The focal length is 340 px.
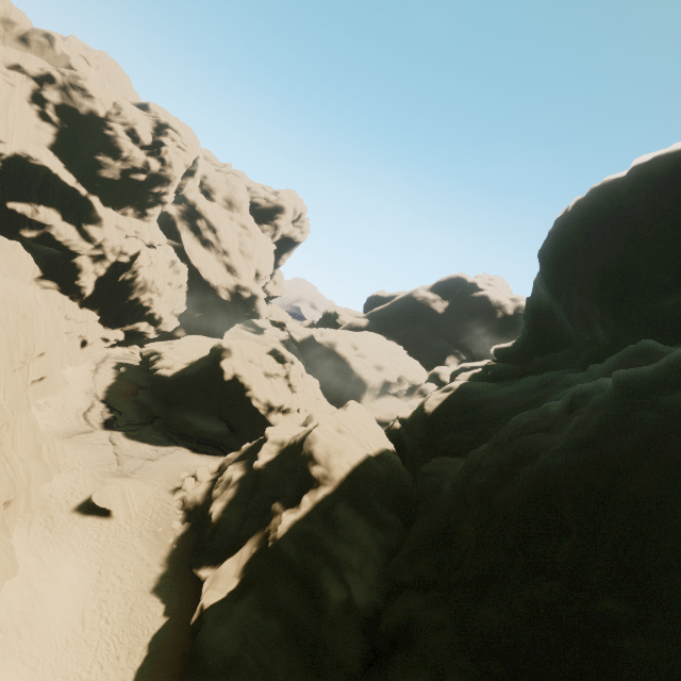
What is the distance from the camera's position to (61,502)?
24359mm

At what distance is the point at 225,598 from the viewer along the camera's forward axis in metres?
18.5

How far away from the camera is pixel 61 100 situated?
4778 centimetres

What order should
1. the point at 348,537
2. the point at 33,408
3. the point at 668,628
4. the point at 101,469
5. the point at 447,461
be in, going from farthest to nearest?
the point at 33,408
the point at 101,469
the point at 447,461
the point at 348,537
the point at 668,628

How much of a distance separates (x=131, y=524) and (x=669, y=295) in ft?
147

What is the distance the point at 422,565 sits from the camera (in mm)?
19391

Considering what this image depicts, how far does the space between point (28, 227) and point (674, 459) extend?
63.6m

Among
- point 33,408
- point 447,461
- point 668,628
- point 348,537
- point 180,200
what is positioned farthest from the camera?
point 180,200

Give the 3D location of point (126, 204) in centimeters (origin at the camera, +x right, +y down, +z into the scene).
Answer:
(-3331, -2108, 5291)

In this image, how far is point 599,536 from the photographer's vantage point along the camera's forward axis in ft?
35.0

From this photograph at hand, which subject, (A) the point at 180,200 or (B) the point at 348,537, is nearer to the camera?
(B) the point at 348,537

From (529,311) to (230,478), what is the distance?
40.4 metres

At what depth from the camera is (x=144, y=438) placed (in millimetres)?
35312

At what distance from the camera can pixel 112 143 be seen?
163ft

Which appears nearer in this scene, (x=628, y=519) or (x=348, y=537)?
(x=628, y=519)

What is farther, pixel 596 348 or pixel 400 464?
pixel 596 348

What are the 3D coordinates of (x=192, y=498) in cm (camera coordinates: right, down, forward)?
(-1223, 1302, 2806)

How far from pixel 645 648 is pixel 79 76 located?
77.0 m

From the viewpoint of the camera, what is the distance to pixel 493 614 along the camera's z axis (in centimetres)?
1352

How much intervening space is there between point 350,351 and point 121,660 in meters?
65.5

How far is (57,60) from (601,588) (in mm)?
79246

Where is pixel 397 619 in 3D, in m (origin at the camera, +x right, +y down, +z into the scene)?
(2.82, 13.84, 16.88)

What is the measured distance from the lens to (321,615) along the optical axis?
1734 centimetres
